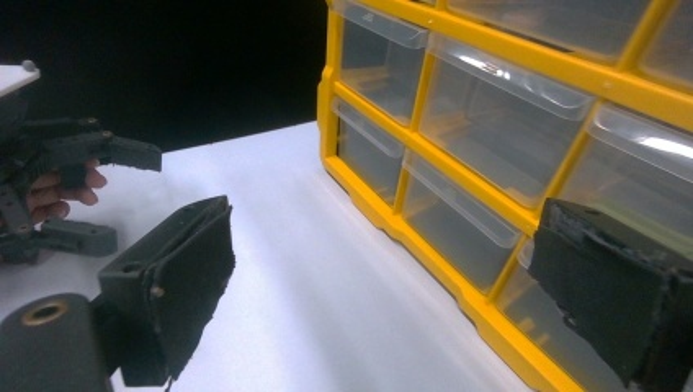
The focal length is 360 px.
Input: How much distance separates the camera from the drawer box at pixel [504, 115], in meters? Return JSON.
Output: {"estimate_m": 0.228}
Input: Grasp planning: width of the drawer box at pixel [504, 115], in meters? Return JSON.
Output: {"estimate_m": 0.077}
